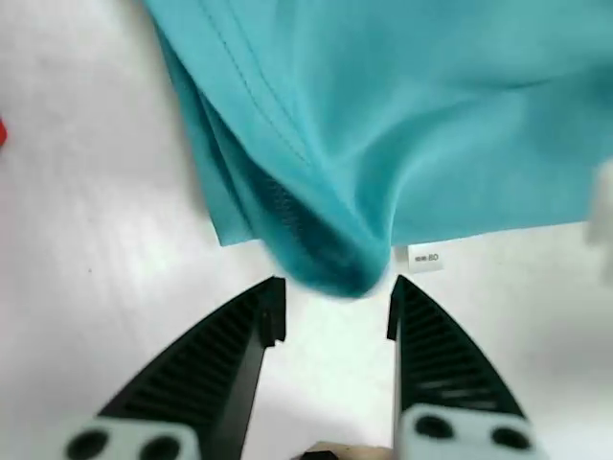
Operator: Looking at this photo, what's the depth of the point at column 569, row 375? Answer in a sentence.
Robot: The camera is 19.7 centimetres from the point at column 569, row 375.
Operator: distance from camera to the point at column 439, row 76? Answer in a sentence.
Robot: That's 13.8 centimetres.
Operator: farther from camera: the point at column 496, row 262 or the point at column 357, row 402? Tell me briefly.
Robot: Probably the point at column 357, row 402.
